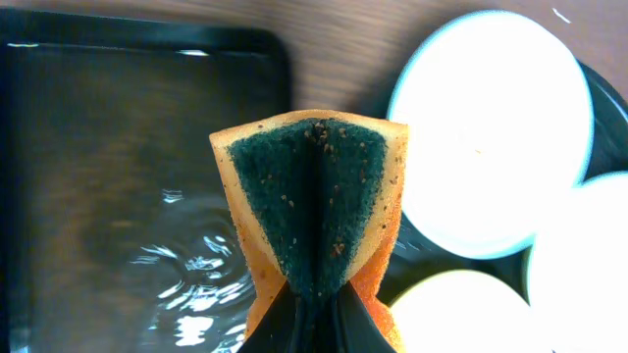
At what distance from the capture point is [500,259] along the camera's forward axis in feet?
0.944

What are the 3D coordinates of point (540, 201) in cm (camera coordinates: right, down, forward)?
(19.5, 2.1, 27.6)

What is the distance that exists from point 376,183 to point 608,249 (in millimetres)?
336

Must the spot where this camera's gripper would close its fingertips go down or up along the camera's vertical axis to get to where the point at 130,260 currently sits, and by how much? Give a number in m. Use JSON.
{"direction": "down", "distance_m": 0.024}

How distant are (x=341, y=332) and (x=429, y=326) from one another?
0.245 m

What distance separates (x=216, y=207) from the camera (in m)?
0.229

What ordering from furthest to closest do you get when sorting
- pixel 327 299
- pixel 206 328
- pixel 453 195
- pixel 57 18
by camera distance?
pixel 453 195 > pixel 206 328 > pixel 57 18 > pixel 327 299

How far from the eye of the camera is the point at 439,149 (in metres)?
0.250

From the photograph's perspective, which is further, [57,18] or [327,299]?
[57,18]

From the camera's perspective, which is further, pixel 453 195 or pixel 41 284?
pixel 453 195

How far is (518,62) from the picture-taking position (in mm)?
256

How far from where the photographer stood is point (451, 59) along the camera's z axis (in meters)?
0.237

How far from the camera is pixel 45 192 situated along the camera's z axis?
0.205 m

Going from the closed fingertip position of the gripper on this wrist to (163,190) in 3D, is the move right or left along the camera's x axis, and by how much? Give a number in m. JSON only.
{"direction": "left", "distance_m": 0.106}

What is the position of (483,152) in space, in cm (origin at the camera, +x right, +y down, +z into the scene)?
(13.8, -2.0, 26.2)

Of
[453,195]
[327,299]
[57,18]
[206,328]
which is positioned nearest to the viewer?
[327,299]

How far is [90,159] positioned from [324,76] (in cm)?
17.4

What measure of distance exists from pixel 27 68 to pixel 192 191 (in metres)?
0.127

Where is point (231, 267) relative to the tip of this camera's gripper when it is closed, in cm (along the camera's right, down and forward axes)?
(-6.2, 3.2, 13.8)

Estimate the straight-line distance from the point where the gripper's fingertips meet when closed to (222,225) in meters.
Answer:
0.151

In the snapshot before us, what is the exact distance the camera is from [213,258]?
0.230 meters

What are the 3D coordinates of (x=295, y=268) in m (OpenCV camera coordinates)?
(-0.005, 0.023, 0.079)

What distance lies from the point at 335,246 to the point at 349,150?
0.027 m

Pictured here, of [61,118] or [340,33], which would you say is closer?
[61,118]

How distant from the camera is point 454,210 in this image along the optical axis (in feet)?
0.862

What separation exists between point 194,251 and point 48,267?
0.299 ft

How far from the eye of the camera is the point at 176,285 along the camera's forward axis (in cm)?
22.5
